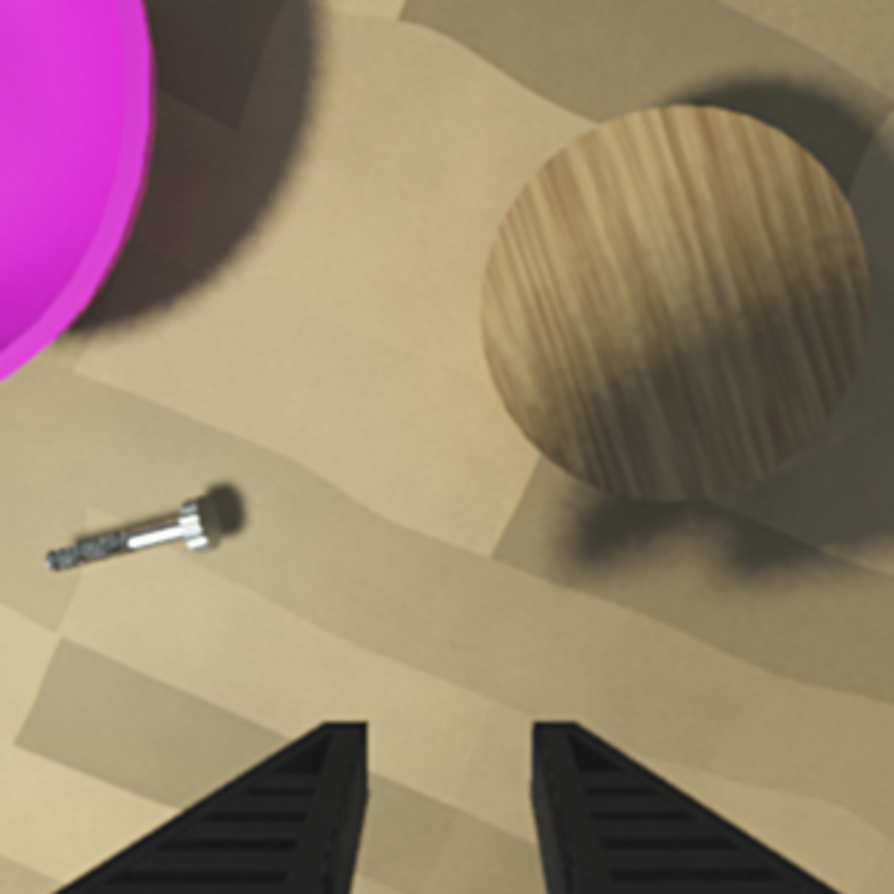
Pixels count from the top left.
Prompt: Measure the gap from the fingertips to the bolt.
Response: Around 7.4 centimetres to the bolt.

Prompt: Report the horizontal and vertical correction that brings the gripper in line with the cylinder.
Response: The offset is 3.0 centimetres right and 5.4 centimetres up.

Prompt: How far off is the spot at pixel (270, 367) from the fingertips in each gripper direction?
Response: Roughly 3.0 centimetres left, 4.5 centimetres up and 4.9 centimetres forward.

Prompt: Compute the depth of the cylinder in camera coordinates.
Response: Its depth is about 11.6 centimetres.

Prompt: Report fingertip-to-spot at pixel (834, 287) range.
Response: The fingertips are 7.9 centimetres from the spot at pixel (834, 287).

